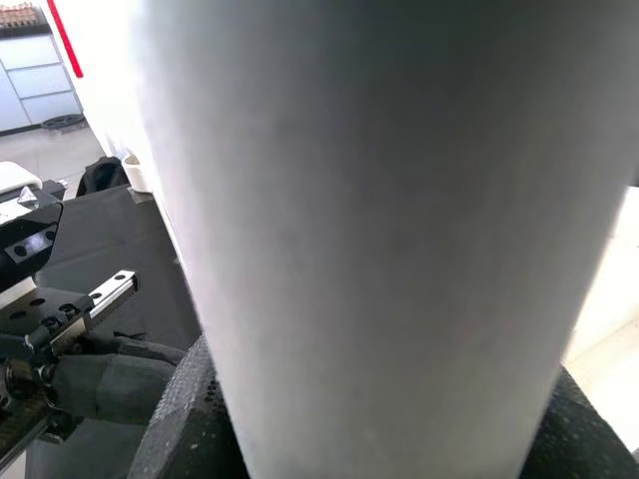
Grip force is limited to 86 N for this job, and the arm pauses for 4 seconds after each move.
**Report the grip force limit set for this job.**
The grip force limit is 86 N.

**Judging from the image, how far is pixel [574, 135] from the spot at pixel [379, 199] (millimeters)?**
22

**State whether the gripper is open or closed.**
The dark, textured pieces at the bottom, which look like the gripper's fingers, are apart, so it appears to be open.

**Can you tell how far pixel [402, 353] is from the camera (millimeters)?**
53

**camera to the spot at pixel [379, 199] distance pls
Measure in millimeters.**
46

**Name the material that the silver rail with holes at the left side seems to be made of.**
Shiny metal

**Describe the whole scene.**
A large, blurry grey object that narrows toward the bottom fills most of the view, very close to the camera. On the left are black and silver mechanical parts beside a dark surface, with a pale floor and light-coloured panels farther back. Dark, textured pieces show at the bottom on both sides of the grey object, and the right edge is brightly lit.

